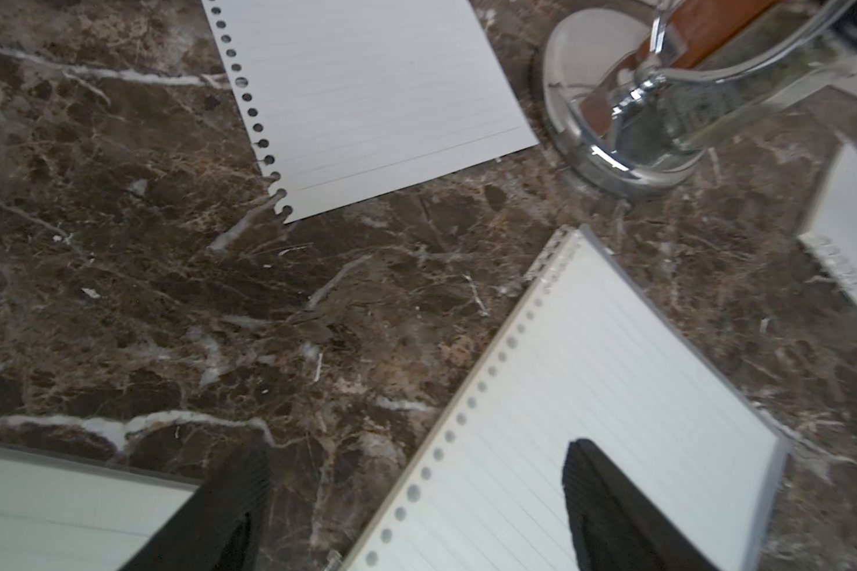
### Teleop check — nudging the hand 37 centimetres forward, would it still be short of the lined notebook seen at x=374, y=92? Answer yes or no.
no

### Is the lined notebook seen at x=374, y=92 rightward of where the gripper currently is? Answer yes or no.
no

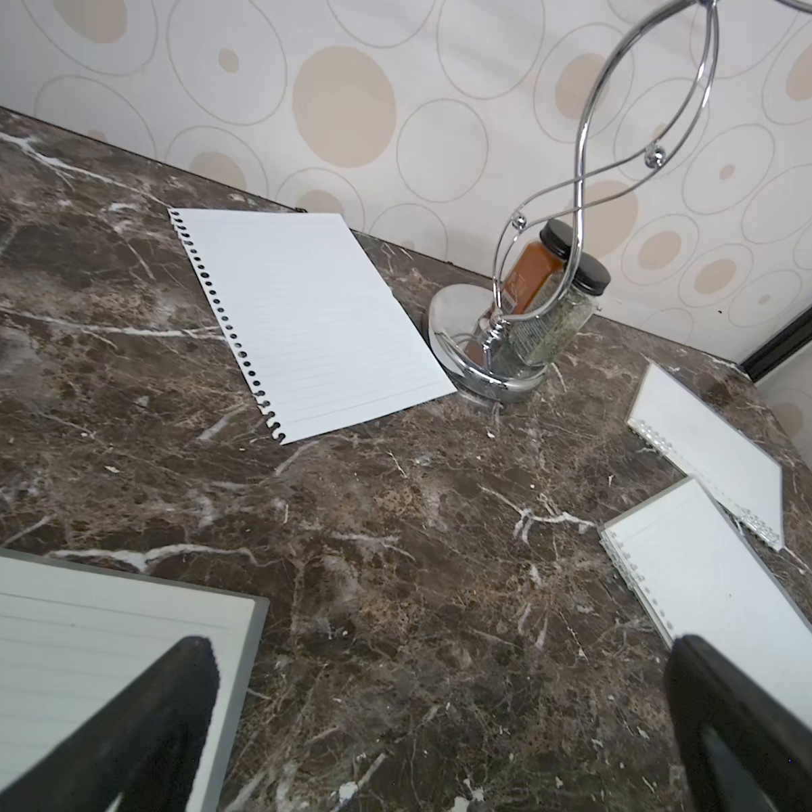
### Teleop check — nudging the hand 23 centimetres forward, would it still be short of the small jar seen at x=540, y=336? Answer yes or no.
yes

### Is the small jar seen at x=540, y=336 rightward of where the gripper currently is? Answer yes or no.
yes

